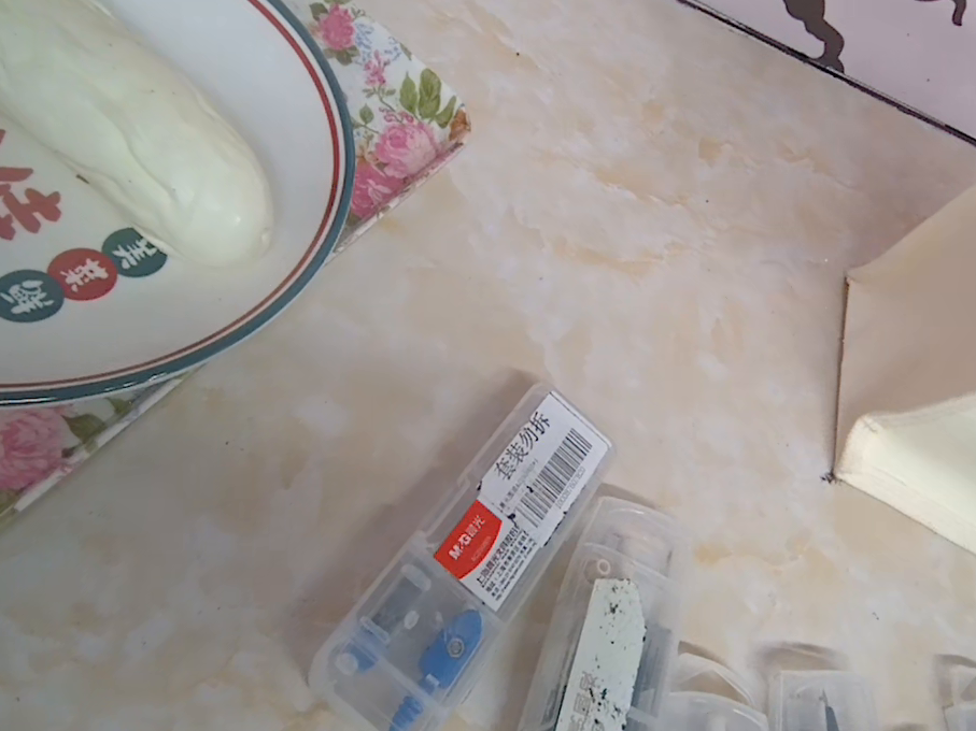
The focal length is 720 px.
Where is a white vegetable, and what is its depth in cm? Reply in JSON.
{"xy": [5, 15], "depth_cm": 20.4}
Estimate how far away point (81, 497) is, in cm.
21.1
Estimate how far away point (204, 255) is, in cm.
22.6
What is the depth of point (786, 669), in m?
0.28
